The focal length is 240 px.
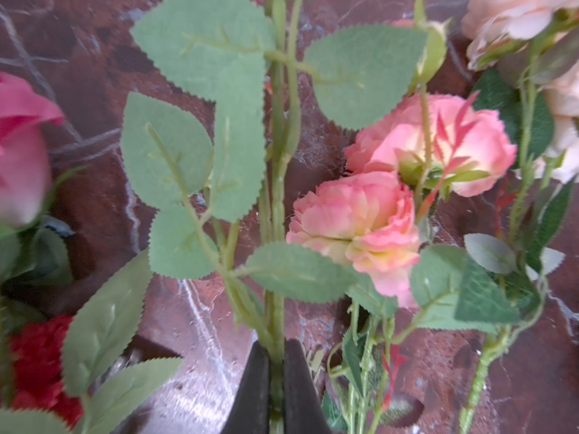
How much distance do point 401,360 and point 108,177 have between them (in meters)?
0.215

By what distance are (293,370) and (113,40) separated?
190 millimetres

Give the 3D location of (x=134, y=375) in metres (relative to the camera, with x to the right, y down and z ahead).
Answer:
(-0.087, 0.083, 0.132)

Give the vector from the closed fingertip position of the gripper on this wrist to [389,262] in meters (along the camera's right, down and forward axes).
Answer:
(0.049, -0.031, 0.015)

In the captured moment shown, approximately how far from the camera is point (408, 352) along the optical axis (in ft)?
0.568

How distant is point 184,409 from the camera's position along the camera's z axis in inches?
5.78

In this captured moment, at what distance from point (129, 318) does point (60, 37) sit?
6.21 inches

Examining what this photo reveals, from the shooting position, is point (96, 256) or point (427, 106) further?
point (96, 256)

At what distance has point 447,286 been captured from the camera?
10.6cm

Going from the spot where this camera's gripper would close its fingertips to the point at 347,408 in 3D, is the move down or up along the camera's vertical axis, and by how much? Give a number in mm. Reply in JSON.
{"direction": "down", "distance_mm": 55}

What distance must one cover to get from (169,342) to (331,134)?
16.1 centimetres

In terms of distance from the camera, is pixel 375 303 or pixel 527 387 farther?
pixel 527 387

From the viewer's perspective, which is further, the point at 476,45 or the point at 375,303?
the point at 476,45

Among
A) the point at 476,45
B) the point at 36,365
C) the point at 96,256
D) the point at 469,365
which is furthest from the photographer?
the point at 469,365

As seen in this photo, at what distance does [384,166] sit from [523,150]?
0.341ft

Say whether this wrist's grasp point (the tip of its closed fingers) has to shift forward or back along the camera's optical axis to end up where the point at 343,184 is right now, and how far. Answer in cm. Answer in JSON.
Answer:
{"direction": "forward", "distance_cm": 2.4}

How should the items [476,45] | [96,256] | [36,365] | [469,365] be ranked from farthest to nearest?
[469,365], [476,45], [96,256], [36,365]

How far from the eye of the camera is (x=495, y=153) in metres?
0.115

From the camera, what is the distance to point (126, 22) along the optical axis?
14.1 centimetres

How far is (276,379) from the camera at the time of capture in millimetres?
80

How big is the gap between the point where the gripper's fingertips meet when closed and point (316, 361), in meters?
0.079

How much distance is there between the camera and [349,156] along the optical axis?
5.60 inches

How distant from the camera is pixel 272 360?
82 mm

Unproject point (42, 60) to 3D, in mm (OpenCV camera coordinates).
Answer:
(-144, -85, 133)

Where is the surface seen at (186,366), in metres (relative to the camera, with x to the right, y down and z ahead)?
(-0.063, 0.086, 0.147)

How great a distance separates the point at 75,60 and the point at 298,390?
7.72 inches

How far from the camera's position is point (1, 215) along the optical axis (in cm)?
7.5
